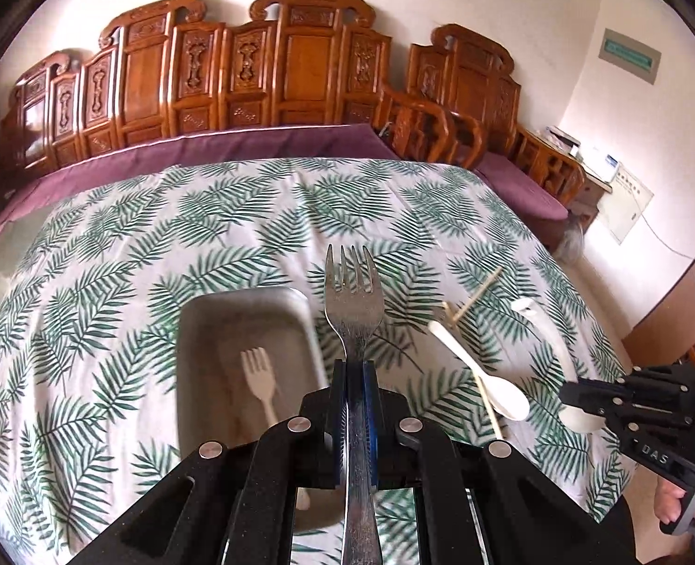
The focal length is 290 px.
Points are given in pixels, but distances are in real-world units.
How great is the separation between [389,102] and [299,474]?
125.9 cm

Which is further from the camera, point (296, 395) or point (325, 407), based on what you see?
point (296, 395)

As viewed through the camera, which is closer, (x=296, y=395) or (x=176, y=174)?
(x=296, y=395)

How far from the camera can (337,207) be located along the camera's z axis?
1.528 feet

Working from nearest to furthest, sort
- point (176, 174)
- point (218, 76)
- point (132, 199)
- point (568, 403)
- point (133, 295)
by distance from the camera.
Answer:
point (568, 403) < point (133, 295) < point (132, 199) < point (176, 174) < point (218, 76)

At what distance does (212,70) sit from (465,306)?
1227mm

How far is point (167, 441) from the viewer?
193 millimetres

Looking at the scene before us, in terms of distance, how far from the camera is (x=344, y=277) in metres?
0.154

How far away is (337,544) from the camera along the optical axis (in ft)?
0.526

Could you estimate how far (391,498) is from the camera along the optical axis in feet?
0.638

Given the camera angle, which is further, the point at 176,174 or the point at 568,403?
the point at 176,174

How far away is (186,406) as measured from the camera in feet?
0.616

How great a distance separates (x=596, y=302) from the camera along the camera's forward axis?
4.225ft

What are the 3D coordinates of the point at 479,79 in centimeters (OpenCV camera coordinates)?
(65.7, -104.7, 107.9)

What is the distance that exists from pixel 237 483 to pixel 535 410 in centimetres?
34.3

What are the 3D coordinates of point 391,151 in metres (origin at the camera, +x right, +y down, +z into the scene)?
(0.158, -0.482, 0.965)

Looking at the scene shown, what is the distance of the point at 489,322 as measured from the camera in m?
0.348

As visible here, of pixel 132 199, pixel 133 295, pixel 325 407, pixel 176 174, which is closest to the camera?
pixel 325 407

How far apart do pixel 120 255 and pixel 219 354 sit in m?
0.247

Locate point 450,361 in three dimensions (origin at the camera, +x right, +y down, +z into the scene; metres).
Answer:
(0.116, 0.089, 0.300)

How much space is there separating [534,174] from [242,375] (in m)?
1.549

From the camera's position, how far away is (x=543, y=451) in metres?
0.229

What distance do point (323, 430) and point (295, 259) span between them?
306mm
